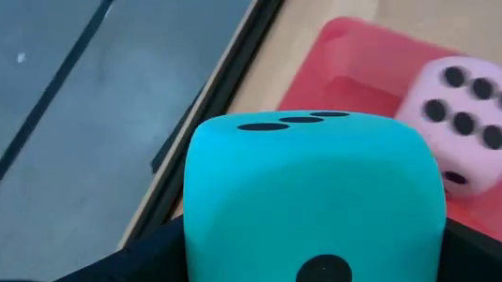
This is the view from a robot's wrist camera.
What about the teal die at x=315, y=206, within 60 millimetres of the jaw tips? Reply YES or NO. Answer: YES
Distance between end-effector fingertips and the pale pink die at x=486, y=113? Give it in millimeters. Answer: 172 millimetres
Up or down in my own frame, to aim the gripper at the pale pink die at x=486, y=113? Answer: up
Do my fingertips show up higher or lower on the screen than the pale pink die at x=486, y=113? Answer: lower
